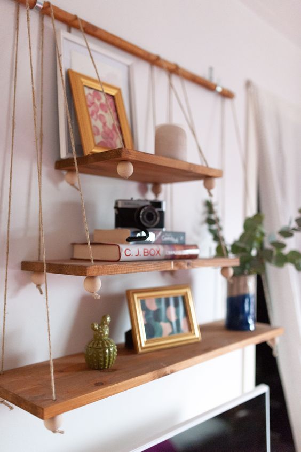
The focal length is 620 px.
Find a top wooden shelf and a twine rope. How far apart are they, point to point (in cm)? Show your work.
Top wooden shelf: pixel (141, 166), depth ~ 134.5 cm
Twine rope: pixel (70, 130), depth ~ 124.7 cm
Offset in the image plane ~ 15.4 cm
Depth offset = 134.5 - 124.7 = 9.8 cm
Total distance = sqrt(offset in the image plane**2 + depth offset**2) = sqrt(15.4**2 + 9.8**2) = 18.3 cm
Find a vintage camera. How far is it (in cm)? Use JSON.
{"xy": [139, 213], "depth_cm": 138.0}
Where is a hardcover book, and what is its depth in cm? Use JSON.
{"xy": [135, 252], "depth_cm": 129.9}
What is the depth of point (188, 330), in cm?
151.1
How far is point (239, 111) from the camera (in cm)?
195.4
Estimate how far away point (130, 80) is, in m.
1.50
